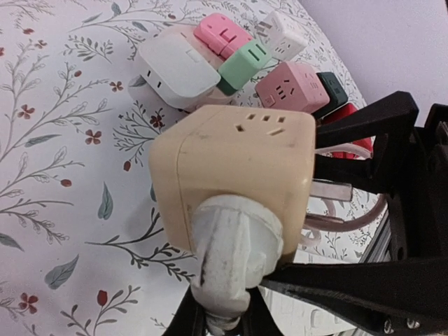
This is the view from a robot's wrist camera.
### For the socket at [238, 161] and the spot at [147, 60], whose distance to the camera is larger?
The spot at [147, 60].

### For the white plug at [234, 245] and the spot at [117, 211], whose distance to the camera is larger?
The spot at [117, 211].

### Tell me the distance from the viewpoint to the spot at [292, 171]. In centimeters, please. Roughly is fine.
Approximately 7cm.

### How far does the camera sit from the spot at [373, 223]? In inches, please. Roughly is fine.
Approximately 14in.

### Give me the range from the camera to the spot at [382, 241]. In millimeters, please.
Approximately 364mm.

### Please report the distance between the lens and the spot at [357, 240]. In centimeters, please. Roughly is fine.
Approximately 31cm.

